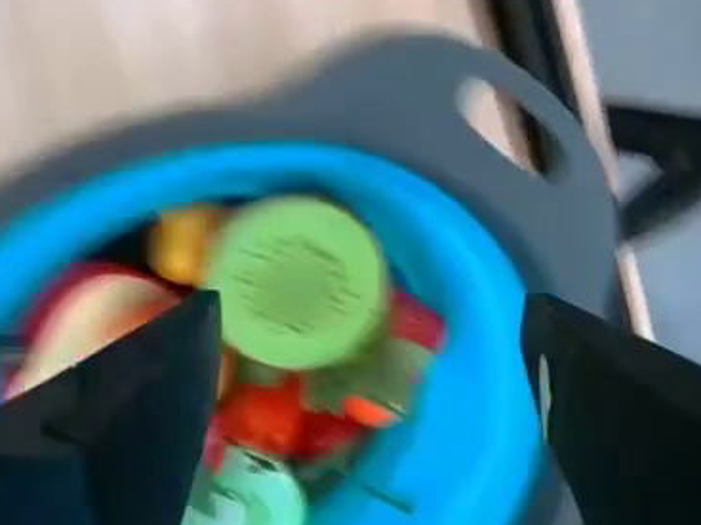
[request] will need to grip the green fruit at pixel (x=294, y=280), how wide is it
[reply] Approximately 4.7 centimetres
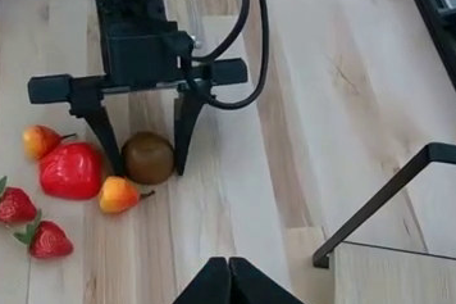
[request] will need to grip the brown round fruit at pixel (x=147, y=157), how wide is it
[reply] Approximately 4.5 centimetres
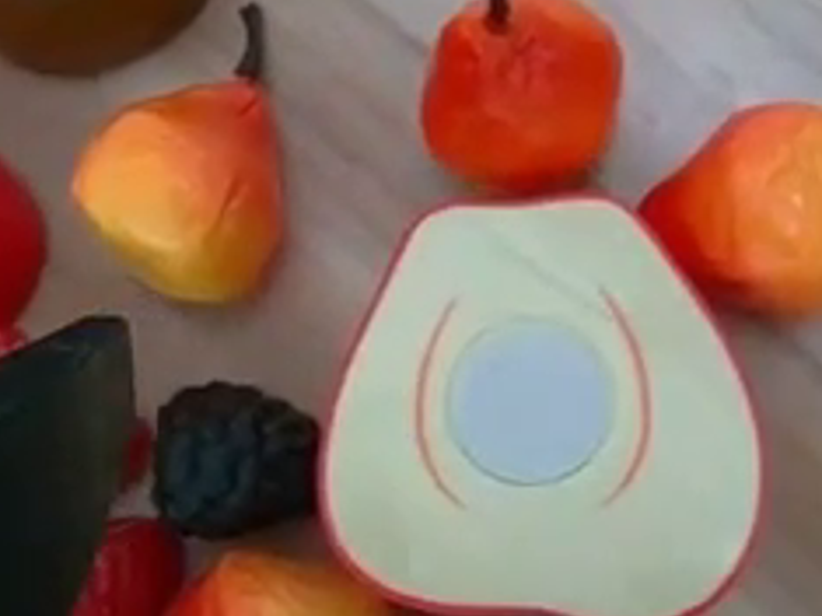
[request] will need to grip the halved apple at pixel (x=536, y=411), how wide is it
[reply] Approximately 5.4 centimetres
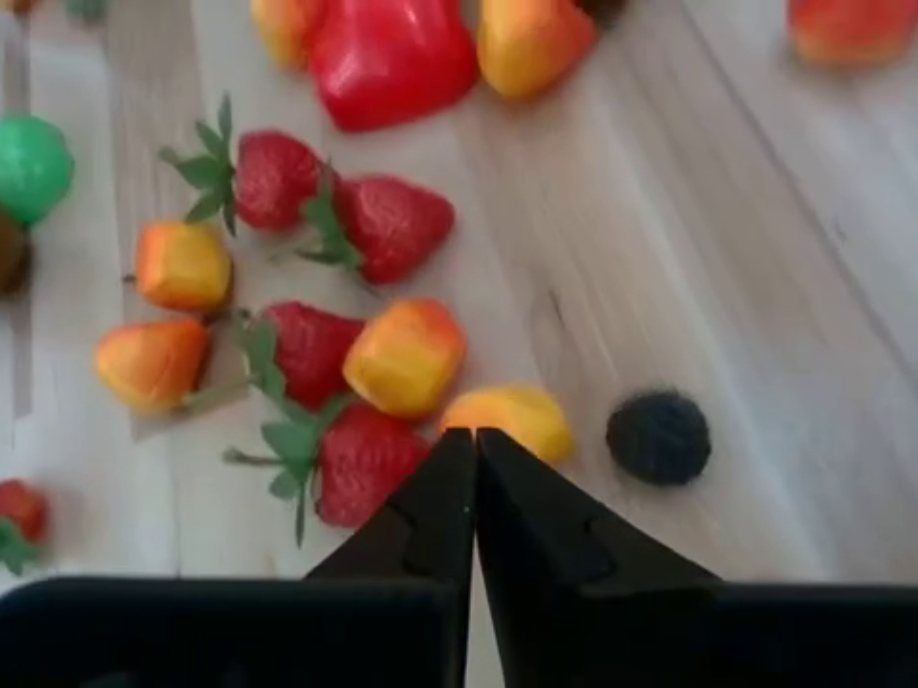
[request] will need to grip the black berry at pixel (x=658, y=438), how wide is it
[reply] Approximately 2.2 centimetres
